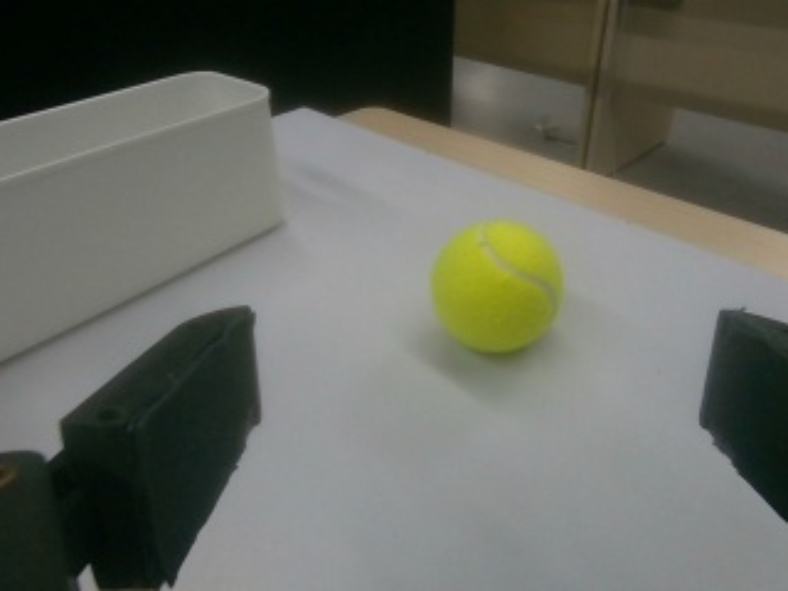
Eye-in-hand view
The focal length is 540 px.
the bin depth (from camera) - 287 millimetres
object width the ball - 64 millimetres
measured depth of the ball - 250 millimetres
